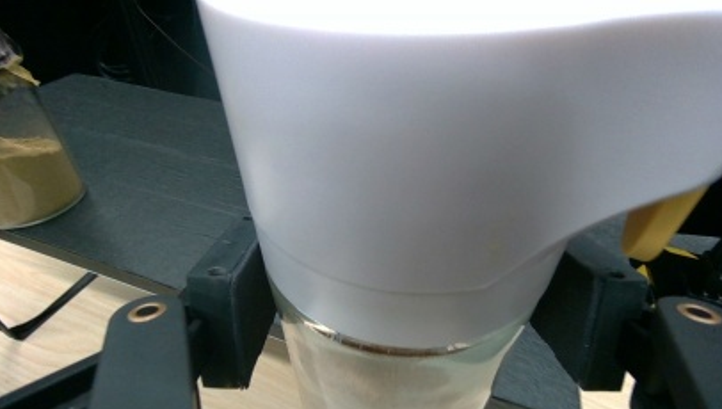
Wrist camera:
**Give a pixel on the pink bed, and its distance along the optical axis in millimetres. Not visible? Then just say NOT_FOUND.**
NOT_FOUND

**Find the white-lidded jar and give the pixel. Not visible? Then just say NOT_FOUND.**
(431, 171)

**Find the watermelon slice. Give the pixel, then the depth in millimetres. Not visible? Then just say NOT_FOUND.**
NOT_FOUND

